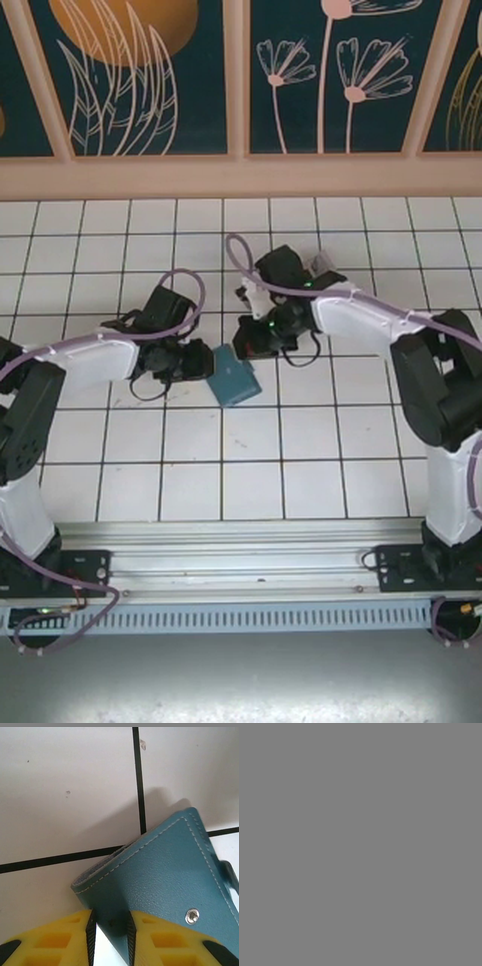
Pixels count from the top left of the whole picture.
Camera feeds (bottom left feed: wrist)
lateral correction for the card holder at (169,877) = Right
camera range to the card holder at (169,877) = 9.5 cm
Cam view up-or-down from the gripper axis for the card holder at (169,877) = Up
